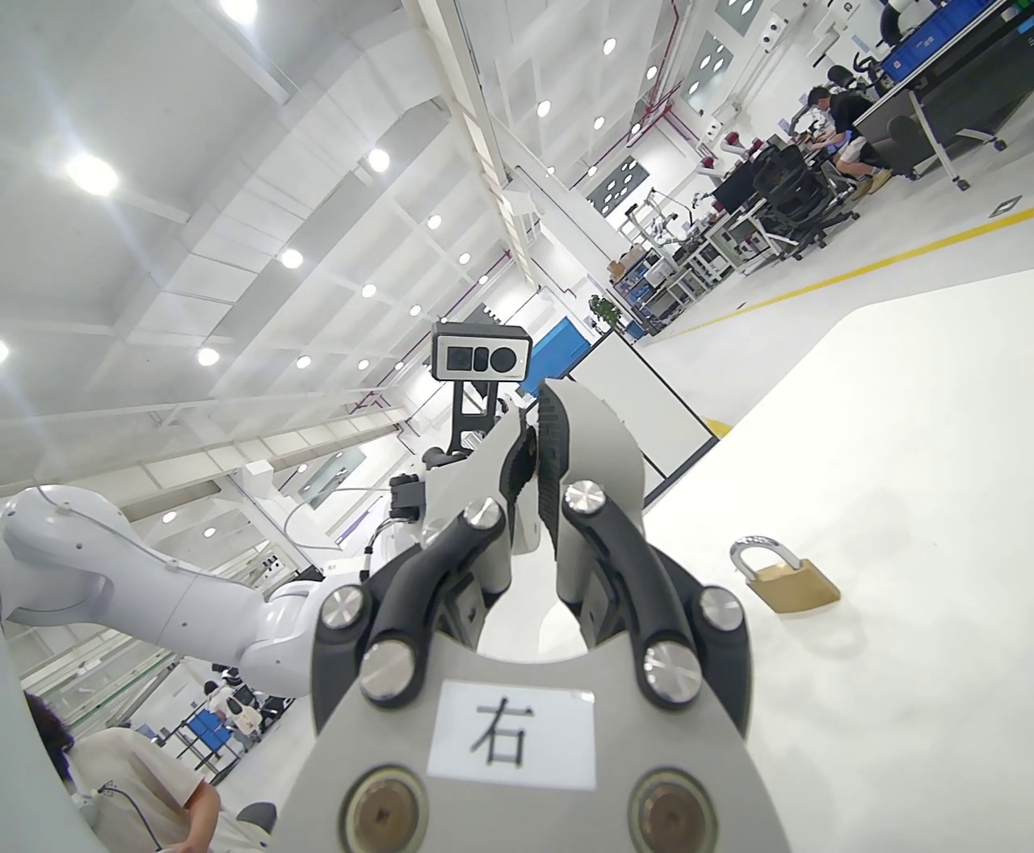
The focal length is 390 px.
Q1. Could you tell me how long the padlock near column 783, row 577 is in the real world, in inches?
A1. Around 2.5 inches long.

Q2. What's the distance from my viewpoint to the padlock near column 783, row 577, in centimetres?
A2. Around 23.8 centimetres.

